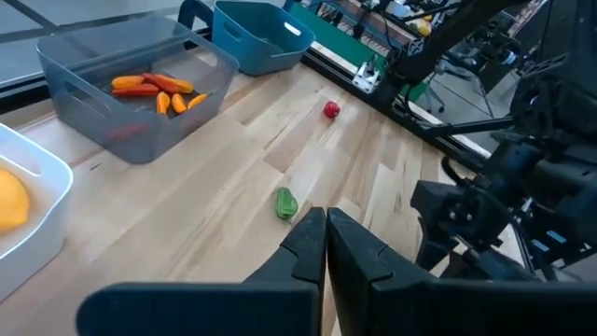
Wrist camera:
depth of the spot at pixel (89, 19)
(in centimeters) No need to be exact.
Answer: 198 cm
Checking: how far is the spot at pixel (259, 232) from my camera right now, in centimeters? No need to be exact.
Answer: 35 cm
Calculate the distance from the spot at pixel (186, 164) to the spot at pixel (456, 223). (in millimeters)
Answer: 322 mm
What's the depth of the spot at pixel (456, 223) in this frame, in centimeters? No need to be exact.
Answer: 33 cm
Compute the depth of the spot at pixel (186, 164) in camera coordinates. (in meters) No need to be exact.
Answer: 0.37 m
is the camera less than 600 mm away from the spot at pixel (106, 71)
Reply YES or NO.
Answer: YES
